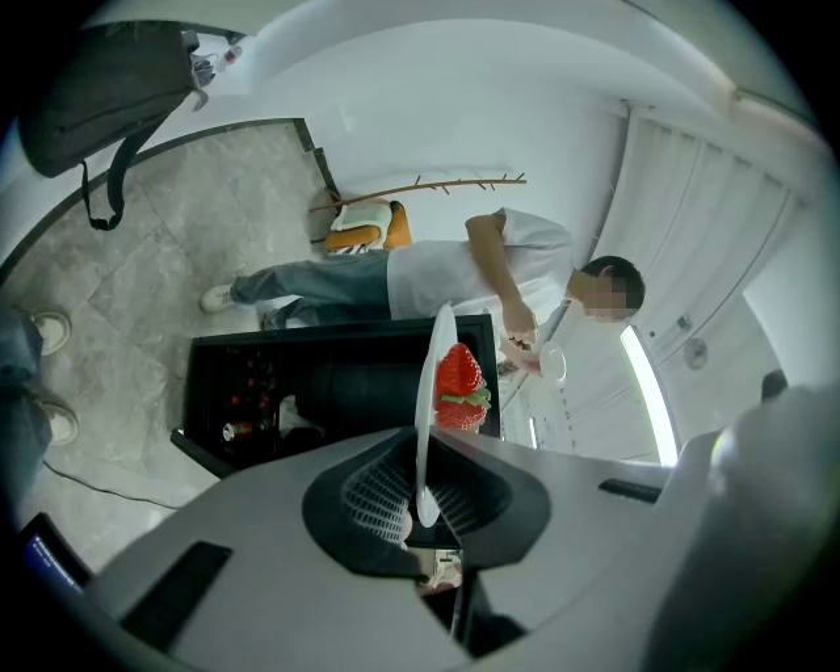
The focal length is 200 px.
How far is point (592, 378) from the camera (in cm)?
211.9
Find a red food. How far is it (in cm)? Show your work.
Position in the image: (460, 372)
Endpoints: (459, 344), (459, 395)
Size in the image = 395 - 344 = 51 px
Real size ≈ 3.4 cm
Depth = focal length · real size / size in the image = 200 · 3.4 / 51 = 13.3 cm
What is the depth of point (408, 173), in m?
1.400
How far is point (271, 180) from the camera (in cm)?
85.6
